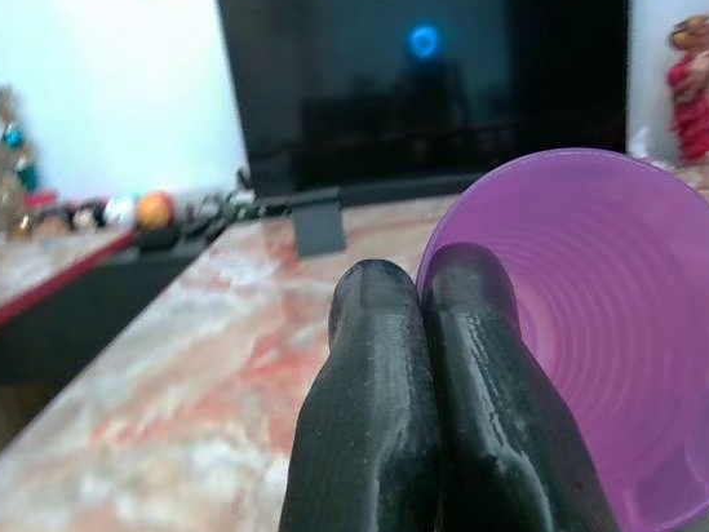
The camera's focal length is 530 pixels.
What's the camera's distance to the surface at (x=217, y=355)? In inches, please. About 18.9 inches.
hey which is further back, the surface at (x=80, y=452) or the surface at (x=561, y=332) The surface at (x=80, y=452).
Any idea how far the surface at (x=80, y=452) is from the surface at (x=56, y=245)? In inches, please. About 28.6 inches.
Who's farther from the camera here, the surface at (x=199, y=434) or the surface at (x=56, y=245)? The surface at (x=56, y=245).
